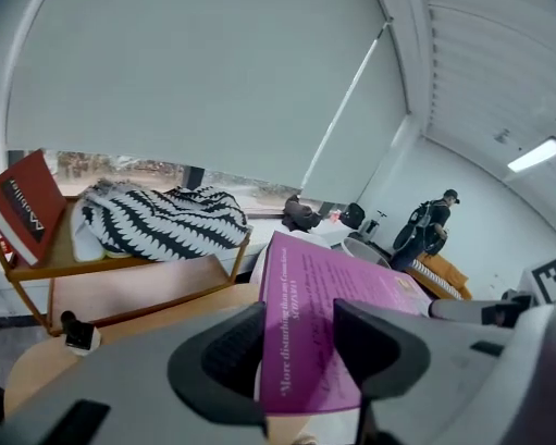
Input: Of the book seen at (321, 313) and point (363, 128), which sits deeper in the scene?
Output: point (363, 128)
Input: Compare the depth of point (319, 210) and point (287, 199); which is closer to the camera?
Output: point (287, 199)
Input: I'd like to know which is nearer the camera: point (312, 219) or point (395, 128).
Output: point (312, 219)
